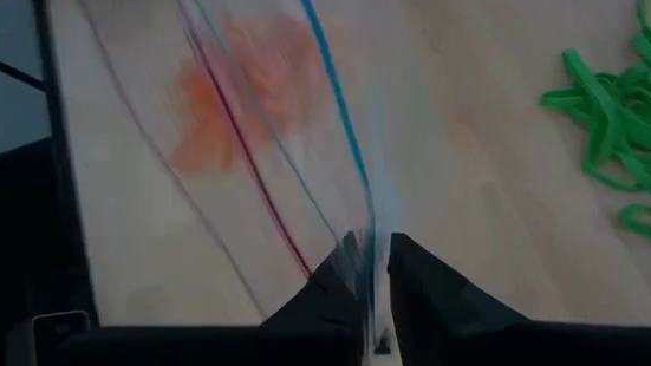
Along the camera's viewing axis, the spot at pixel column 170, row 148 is 13.1 inches out.
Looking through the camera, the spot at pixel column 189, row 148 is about 12.9 inches away.
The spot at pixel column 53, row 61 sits 16.0 inches from the camera.
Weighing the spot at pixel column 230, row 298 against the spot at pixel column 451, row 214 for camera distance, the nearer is the spot at pixel column 451, row 214.
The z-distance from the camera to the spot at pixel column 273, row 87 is 12.2 inches.
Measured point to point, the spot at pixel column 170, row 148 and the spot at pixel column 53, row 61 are 7.6 inches apart.
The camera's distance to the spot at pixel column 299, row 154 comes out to 11.5 inches.
